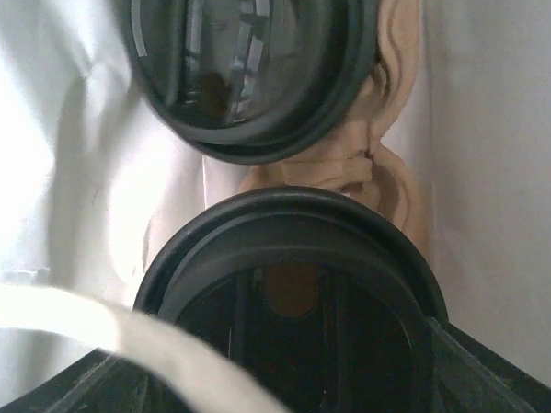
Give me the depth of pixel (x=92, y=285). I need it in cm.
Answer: 21.4 cm
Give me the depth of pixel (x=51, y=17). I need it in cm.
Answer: 18.7 cm
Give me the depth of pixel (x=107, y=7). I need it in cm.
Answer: 19.0 cm
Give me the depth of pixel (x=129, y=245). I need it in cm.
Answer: 21.1 cm
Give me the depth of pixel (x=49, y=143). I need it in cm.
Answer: 19.7 cm
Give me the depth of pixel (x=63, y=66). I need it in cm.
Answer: 19.3 cm
